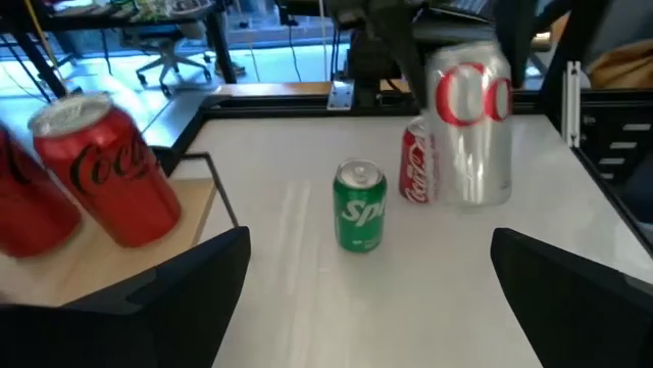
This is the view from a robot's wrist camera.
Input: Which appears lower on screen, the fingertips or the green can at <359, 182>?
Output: the fingertips
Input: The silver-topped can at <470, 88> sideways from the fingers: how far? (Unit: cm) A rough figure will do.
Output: 9 cm to the right
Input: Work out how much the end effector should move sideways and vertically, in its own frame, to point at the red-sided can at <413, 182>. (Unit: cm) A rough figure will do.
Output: 11 cm to the right, 10 cm down
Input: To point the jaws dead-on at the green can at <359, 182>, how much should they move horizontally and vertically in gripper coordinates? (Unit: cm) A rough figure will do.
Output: 2 cm to the right, 7 cm down
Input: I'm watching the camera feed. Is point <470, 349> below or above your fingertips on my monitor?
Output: below
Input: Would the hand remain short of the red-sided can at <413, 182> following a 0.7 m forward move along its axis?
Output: nope
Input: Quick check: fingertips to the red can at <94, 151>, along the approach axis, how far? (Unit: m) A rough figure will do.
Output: 0.12 m
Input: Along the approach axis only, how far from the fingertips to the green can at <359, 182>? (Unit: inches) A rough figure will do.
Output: 10 in
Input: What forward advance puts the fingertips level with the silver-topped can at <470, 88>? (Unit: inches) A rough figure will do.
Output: 6 in
